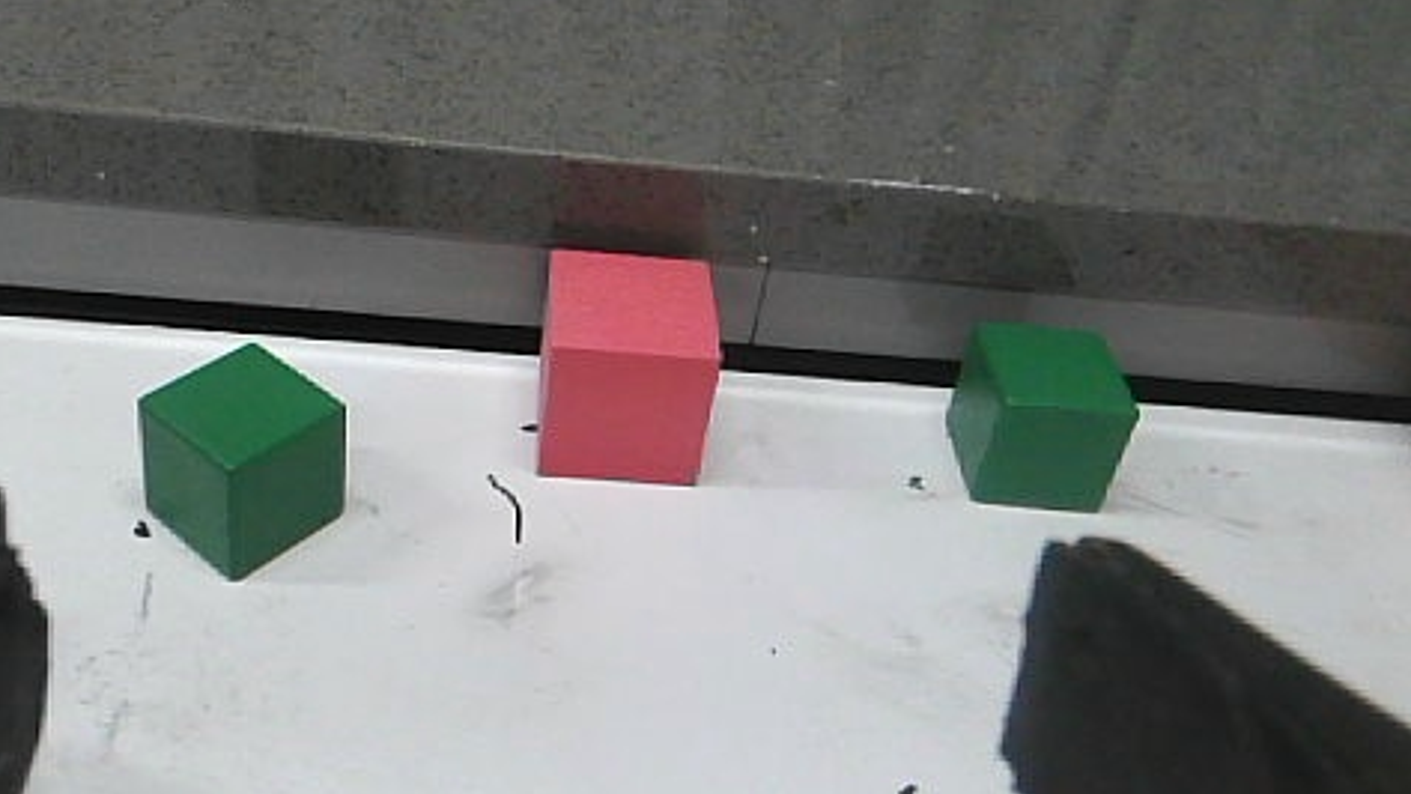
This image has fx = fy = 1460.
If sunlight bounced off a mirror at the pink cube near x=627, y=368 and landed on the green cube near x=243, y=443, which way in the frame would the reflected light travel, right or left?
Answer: left
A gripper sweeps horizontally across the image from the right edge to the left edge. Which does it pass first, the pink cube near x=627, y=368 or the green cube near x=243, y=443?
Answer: the pink cube
